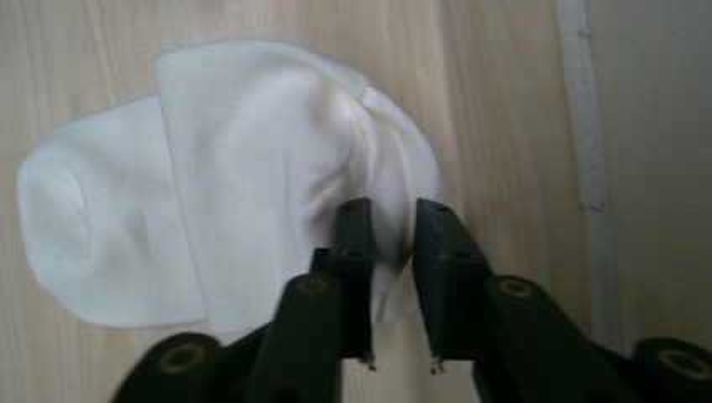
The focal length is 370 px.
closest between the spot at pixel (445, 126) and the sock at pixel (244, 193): The sock at pixel (244, 193).
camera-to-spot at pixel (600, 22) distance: 10.5 cm.
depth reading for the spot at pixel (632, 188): 10.1 cm.
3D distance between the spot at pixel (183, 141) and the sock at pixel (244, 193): 2.1 cm.
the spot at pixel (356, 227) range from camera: 8.2 cm.
